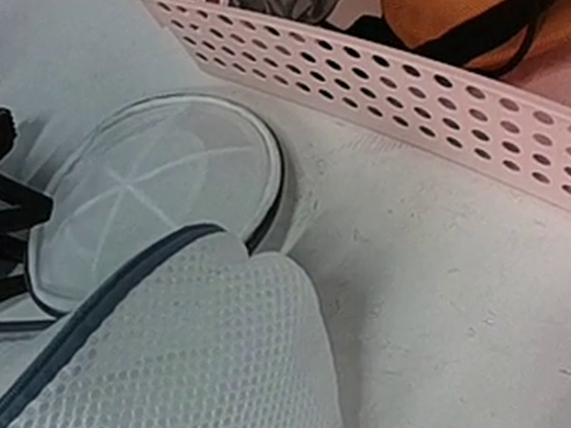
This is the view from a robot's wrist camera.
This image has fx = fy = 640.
Question: depth from camera for pixel (456, 123)
Answer: The z-distance from the camera to pixel (456, 123) is 277 mm.

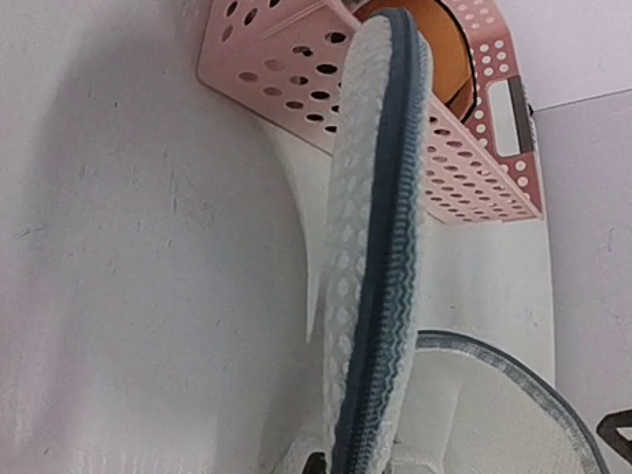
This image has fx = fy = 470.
Question: depth from camera for pixel (225, 174)
Answer: The z-distance from the camera to pixel (225, 174) is 206 mm.

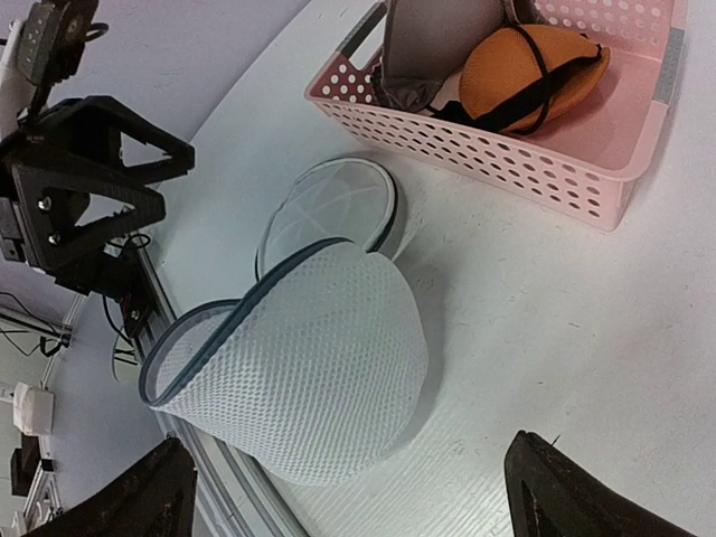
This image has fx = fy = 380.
Question: depth from camera for pixel (491, 207)
Answer: The z-distance from the camera to pixel (491, 207) is 283 mm.

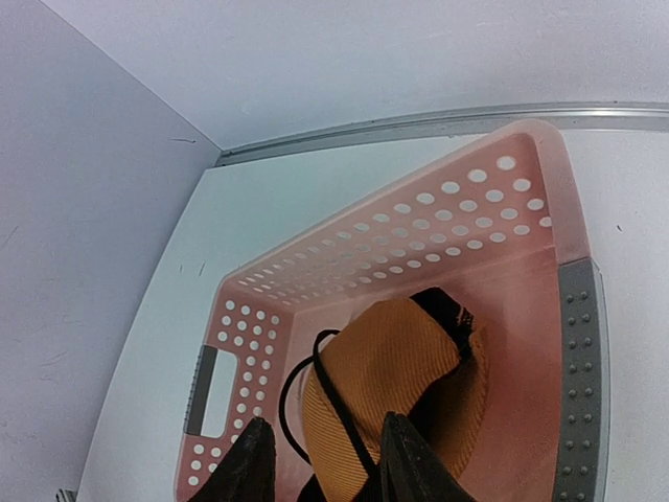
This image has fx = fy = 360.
Question: depth from camera for pixel (71, 322)
Answer: The z-distance from the camera to pixel (71, 322) is 482 mm.

